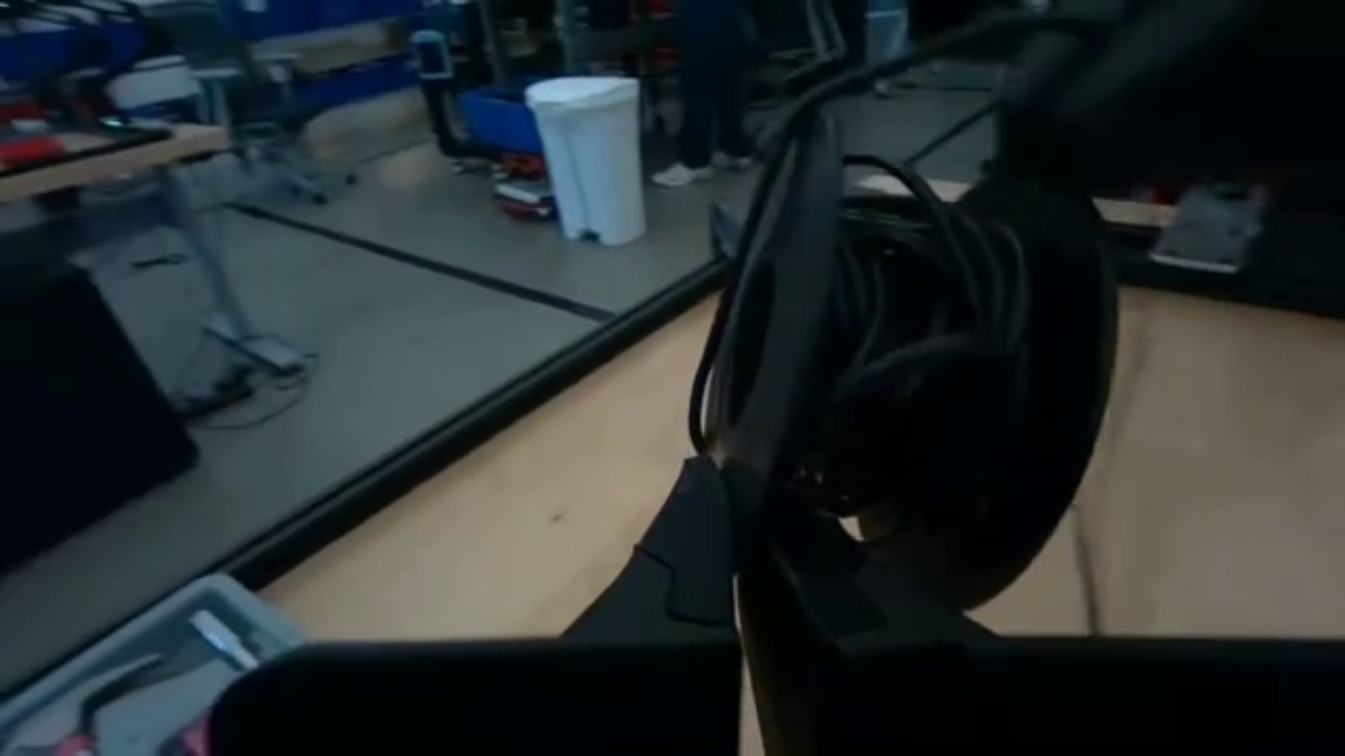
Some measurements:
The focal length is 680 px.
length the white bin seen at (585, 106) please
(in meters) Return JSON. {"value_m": 0.616}
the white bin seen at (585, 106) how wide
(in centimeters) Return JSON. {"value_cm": 39.0}
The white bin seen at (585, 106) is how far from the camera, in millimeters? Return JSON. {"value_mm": 2571}
